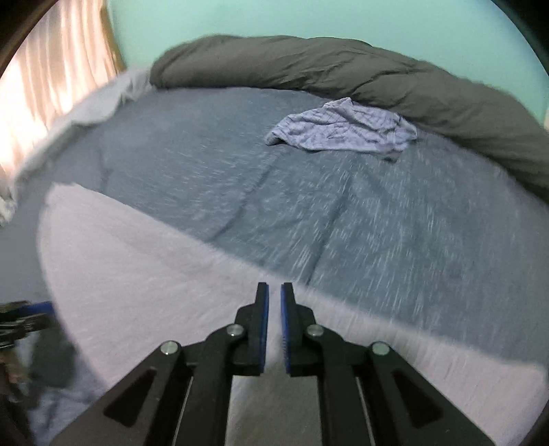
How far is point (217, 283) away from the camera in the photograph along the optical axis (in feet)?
0.57

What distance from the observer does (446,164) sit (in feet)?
1.01

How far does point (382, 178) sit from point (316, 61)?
1.406 ft

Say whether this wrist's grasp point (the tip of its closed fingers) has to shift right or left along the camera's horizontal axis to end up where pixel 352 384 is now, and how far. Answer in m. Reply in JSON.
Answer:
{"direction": "right", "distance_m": 0.022}

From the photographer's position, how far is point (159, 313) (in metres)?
0.16

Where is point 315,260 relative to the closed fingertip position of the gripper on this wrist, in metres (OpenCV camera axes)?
(0.039, -0.012, 0.078)

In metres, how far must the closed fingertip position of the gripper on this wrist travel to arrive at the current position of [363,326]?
0.08

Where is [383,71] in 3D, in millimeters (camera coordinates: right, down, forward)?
(290, -440, 381)

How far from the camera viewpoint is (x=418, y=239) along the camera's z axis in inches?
8.40

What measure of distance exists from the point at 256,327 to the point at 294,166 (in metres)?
0.26

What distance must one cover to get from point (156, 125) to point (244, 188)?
0.41 meters

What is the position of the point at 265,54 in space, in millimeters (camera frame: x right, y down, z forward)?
(-27, -563, 475)

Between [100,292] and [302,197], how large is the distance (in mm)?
275

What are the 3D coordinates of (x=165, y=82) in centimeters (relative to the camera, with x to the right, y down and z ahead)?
(-49.7, -69.8, 68.1)

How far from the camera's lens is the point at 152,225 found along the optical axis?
21.5 centimetres

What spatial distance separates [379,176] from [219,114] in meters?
0.39

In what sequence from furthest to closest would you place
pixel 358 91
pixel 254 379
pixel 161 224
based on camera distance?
pixel 358 91, pixel 161 224, pixel 254 379

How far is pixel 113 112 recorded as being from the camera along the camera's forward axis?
26.37 inches

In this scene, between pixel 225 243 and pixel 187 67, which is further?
pixel 187 67

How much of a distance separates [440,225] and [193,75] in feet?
2.95

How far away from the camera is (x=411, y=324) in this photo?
0.16 meters

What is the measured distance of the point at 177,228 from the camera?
0.24 meters

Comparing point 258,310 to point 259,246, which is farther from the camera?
point 259,246

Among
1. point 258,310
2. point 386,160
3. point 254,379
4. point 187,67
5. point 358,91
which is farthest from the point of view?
point 187,67

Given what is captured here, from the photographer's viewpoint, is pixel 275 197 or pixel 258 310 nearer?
pixel 258 310

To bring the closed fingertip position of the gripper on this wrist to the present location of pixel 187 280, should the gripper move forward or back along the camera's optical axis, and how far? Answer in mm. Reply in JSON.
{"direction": "forward", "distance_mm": 49}

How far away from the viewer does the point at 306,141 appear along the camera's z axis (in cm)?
34.1
